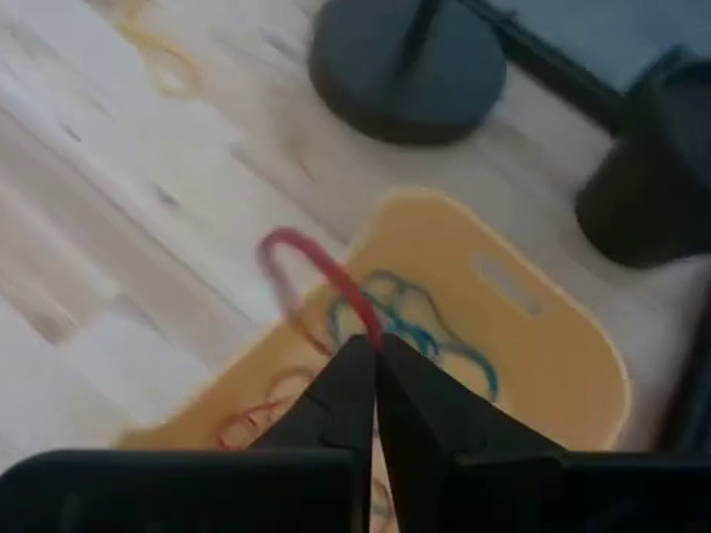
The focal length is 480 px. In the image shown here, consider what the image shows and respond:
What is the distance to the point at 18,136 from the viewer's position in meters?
0.286

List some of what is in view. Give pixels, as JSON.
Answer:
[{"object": "red band", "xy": [302, 274]}]

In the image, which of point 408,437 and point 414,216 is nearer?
point 408,437

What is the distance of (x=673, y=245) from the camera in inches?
12.39

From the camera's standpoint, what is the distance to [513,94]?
1.320 ft

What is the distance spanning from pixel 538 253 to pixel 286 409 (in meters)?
0.204

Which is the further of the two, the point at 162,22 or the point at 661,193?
the point at 162,22

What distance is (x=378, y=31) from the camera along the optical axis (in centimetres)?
35.9

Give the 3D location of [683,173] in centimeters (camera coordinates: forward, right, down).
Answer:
(27.5, 18.1, -5.1)

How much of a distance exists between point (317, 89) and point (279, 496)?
1.154ft

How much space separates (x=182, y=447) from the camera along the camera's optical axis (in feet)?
0.737

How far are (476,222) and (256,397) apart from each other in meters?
0.145

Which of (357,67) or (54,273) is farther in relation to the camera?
(357,67)

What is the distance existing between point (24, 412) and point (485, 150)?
33.9 cm

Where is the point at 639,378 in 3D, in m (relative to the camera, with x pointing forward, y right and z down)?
(0.317, 0.182, 0.072)

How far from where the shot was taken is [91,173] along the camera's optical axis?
287mm

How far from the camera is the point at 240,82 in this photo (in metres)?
0.344

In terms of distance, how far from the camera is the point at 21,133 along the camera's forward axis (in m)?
0.287
